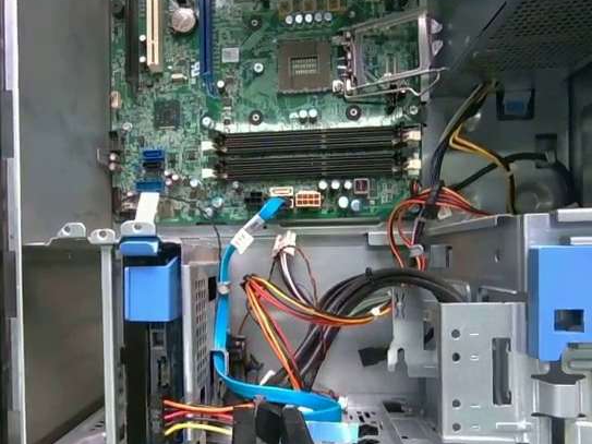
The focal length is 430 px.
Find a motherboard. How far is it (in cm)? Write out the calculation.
Pixel: (251, 96)
Edges: (111, 108), (421, 108)
Size in the image = 421 - 111 = 310 px
Actual size ≈ 24.3 cm
Depth = focal length × actual size / size in the image = 430 × 24.3 / 310 = 33.7 cm
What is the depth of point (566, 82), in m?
0.314
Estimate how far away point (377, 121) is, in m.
0.327
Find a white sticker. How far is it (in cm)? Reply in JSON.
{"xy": [229, 52], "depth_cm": 34.1}
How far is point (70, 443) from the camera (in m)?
0.238
